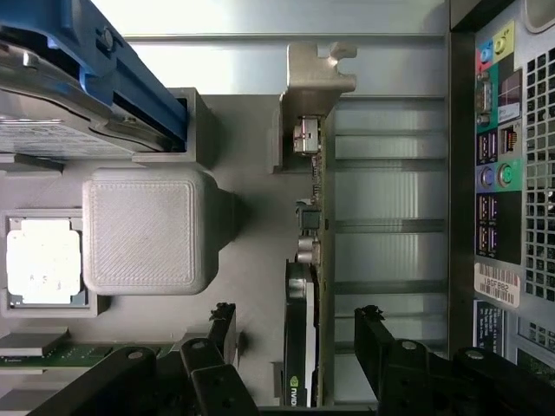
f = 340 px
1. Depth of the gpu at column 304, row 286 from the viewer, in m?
It's roughly 0.141 m from the lens.
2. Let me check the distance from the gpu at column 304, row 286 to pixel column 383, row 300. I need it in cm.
Straight line: 10.2 cm.
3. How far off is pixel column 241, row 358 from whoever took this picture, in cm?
The depth is 21.7 cm.
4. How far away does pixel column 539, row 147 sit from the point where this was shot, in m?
It's roughly 0.155 m from the lens.
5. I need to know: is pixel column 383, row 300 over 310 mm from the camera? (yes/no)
no
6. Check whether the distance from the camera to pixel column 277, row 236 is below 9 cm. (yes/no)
no
